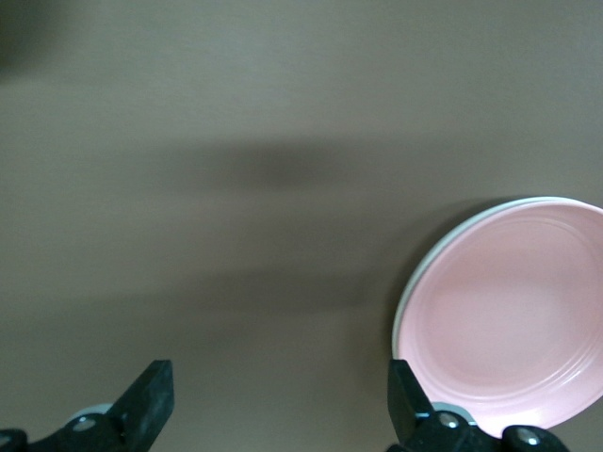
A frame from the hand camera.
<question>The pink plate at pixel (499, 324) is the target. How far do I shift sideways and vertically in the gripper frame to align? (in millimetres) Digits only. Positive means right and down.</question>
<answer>167, 24</answer>
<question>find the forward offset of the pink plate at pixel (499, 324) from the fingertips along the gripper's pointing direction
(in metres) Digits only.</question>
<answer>0.125</answer>
